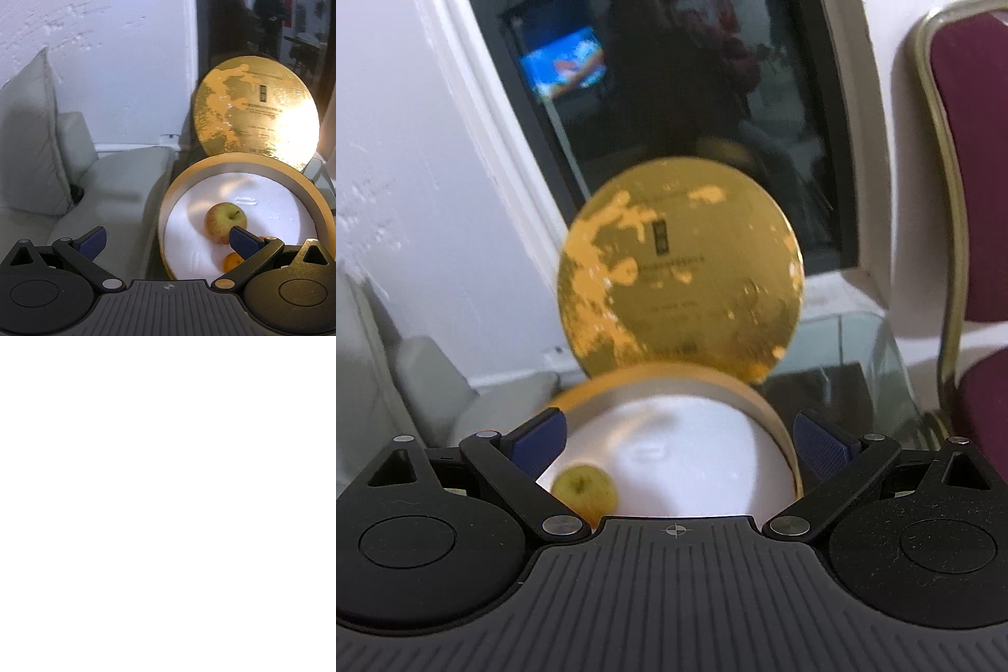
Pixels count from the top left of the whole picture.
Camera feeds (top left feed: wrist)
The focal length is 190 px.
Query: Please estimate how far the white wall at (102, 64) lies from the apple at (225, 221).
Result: Roughly 47.0 centimetres in a straight line.
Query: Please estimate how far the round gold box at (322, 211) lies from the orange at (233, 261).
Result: Roughly 23.3 centimetres in a straight line.
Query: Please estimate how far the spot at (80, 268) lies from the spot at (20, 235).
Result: Roughly 60.1 centimetres in a straight line.
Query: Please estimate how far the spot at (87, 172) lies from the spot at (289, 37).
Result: Roughly 73.5 centimetres in a straight line.
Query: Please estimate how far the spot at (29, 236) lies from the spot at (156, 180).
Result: Roughly 43.0 centimetres in a straight line.
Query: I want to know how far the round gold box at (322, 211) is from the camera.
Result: Around 30.4 centimetres.
